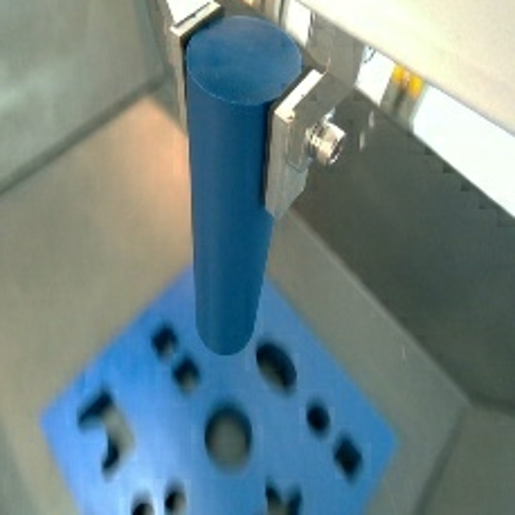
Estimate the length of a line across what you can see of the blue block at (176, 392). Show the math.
Real size: about 27.5 cm
Edges: (61, 392), (358, 392)
Apparent size = 358 - 61 = 297 px
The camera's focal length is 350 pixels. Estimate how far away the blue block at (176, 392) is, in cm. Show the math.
Depth = focal length * real size / apparent size = 350 * 27.5 / 297 = 32.4 cm
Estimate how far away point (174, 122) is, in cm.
54.4
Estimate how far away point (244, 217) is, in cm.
13.9
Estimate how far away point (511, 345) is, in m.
0.330
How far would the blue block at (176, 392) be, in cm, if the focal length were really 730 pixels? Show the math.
Depth = focal length * real size / apparent size = 730 * 27.5 / 297 = 67.6 cm
